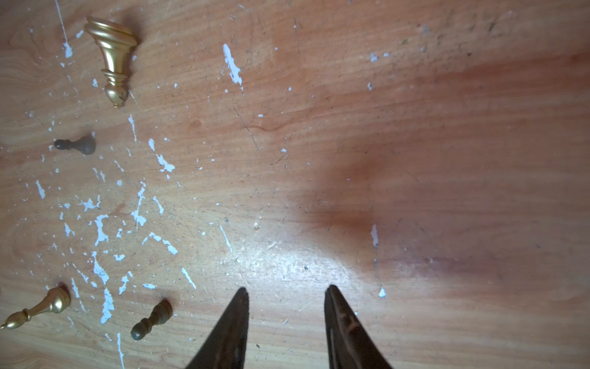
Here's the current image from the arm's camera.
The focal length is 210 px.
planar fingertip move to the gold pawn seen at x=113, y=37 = left by 125 millimetres, up by 106 millimetres
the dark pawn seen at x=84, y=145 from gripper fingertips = 219 millimetres
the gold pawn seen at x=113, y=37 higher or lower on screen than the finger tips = higher
